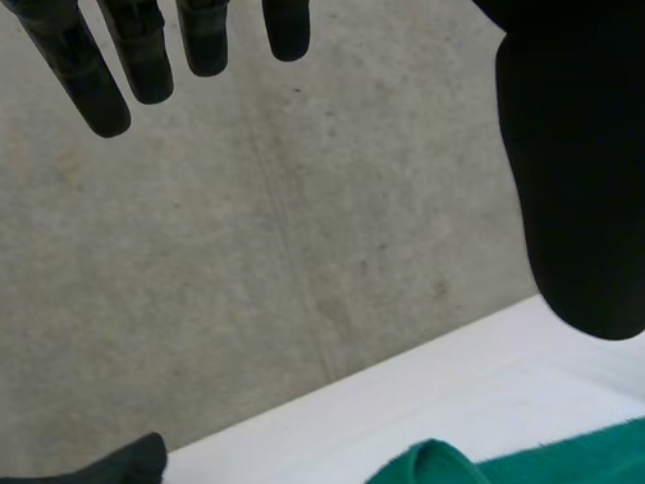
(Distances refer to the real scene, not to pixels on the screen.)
Going straight from the point at (389, 209) to the point at (374, 323) covers 16.9 centimetres.
Seen from the camera, of the point at (374, 323) and the point at (632, 386) the further one is the point at (374, 323).
The photo places the point at (156, 114) at a depth of 62.8 centimetres.
In the real scene, the point at (150, 327) and the point at (632, 386) are separated by 54.9 centimetres, point to point.
Out of the point at (150, 327) and the point at (420, 288), the one further from the camera is the point at (420, 288).
The depth of the point at (389, 209) is 74.4 centimetres.
